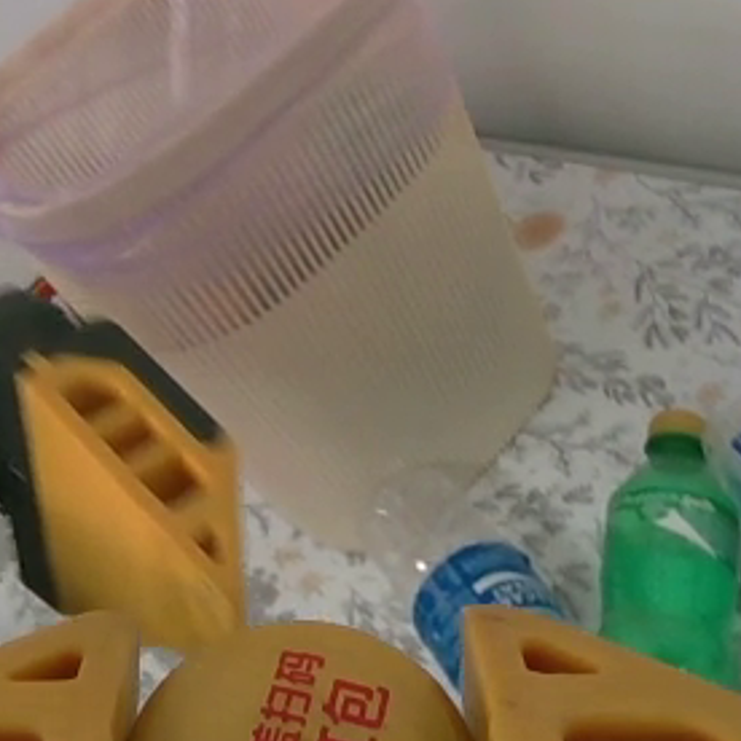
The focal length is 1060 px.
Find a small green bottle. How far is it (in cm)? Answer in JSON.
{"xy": [672, 535], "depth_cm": 47.3}
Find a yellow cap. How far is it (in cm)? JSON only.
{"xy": [672, 422], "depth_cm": 53.4}
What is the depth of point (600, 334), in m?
0.663
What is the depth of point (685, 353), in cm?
62.0
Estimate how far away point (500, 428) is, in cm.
62.0
